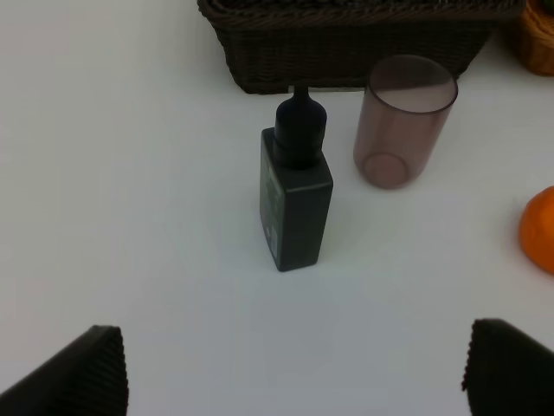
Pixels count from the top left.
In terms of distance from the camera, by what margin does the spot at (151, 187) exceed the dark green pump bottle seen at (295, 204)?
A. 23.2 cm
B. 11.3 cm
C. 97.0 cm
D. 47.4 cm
B. 11.3 cm
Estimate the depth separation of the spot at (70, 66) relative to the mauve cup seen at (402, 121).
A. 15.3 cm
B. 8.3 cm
A. 15.3 cm
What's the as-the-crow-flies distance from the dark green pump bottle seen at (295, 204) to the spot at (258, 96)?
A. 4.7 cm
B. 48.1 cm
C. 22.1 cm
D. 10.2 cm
C. 22.1 cm
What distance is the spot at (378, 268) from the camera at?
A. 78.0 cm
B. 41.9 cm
B. 41.9 cm
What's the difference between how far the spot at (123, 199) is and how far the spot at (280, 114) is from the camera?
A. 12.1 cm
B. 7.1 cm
A. 12.1 cm
